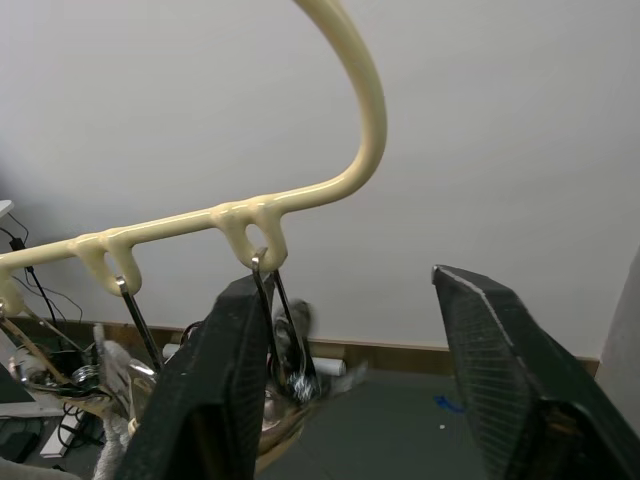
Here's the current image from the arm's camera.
Q1. Camera distance of pixel [223, 224]?
A1. 3.9in

Q2. Report the point-to-point distance between pixel [215, 322] and pixel [223, 224].
A2. 1.3in

Q3. Can you tell me whether pixel [11, 444] or pixel [330, 17] is closer to the camera?
A3. pixel [330, 17]

Q4. Estimate the camera's range to pixel [486, 312].
A4. 2.9in

Q5. Can you tell how far pixel [486, 315] is from the camera?
A5. 2.9in

